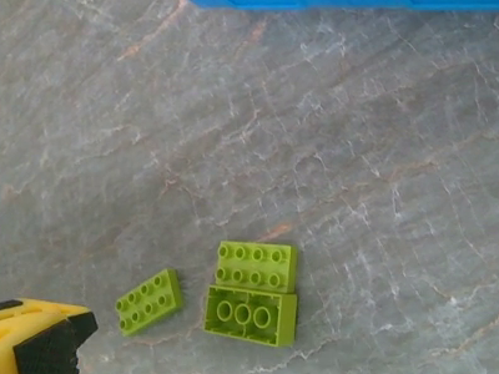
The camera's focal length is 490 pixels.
tool tip to the small green brick located at (147, 301) along axis: 23.1 centimeters
the small green brick located at (147, 301) L/R: left
